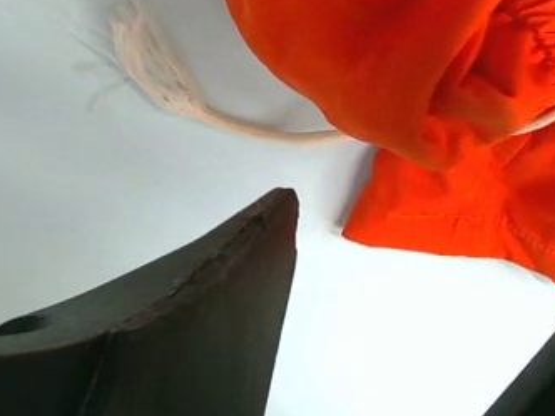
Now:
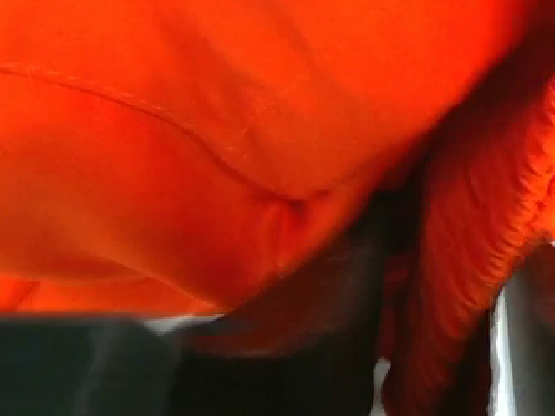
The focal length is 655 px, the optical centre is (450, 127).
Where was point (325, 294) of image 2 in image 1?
on the gripper
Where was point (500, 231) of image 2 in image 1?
moved
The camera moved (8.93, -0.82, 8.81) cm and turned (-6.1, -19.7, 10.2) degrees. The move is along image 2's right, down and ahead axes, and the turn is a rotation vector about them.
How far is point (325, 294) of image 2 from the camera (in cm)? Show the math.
Same point in image 1: it moves with the camera, so can't triangulate
Estimated depth ≈ 8.7 cm
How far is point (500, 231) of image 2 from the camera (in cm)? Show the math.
Same point in image 1: it moved, so can't triangulate
Estimated depth ≈ 10.6 cm
